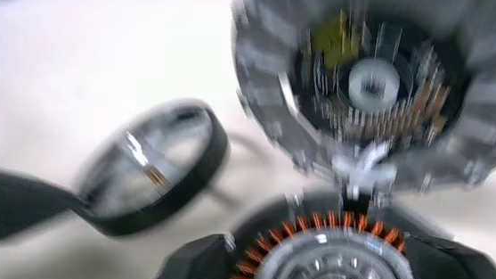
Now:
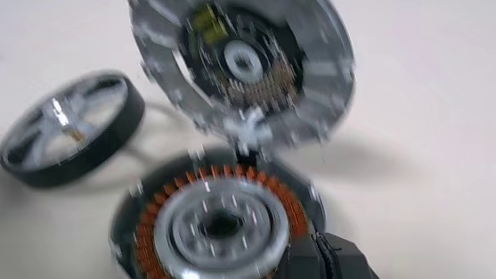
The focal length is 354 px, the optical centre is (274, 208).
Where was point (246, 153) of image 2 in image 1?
[355, 197]
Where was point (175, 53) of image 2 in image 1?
[282, 78]
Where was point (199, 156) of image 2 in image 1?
[298, 201]
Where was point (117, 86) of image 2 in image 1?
[199, 119]
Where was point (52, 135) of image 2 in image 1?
[130, 176]
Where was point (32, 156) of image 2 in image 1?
[108, 200]
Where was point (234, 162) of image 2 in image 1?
[339, 208]
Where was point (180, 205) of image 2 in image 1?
[284, 263]
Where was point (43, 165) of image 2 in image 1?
[122, 212]
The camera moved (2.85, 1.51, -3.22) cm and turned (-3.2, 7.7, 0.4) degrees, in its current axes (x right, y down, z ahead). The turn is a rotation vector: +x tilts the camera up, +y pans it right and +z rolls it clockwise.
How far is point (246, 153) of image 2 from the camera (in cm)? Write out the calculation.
In image 1: (355, 197)
Lens distortion: small
With the camera's turn undone = (355, 197) rotated by (3.2, -7.7, -0.4) degrees = (306, 177)
Parallax in x = 306 - 246 = 60 px
Pixels from centre = 306 - 274 = 32 px
Depth = (focal length * move right - pixels from centre * move ahead) / parallax = (354 * 2.85 - 32 * (-3.22)) / 60 = (1008.9 - (-103.04)) / 60 = 1111.94 / 60 = 18.5 cm
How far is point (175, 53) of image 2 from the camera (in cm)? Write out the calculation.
In image 1: (282, 78)
Lens distortion: small
With the camera's turn undone = (282, 78) rotated by (3.2, -7.7, -0.4) degrees = (233, 54)
Parallax in x = 233 - 175 = 58 px
Pixels from centre = 233 - 274 = -41 px
Depth = (focal length * move right - pixels from centre * move ahead) / parallax = (354 * 2.85 - (-41) * (-3.22)) / 58 = (1008.9 - 132.02) / 58 = 876.88 / 58 = 15.1 cm
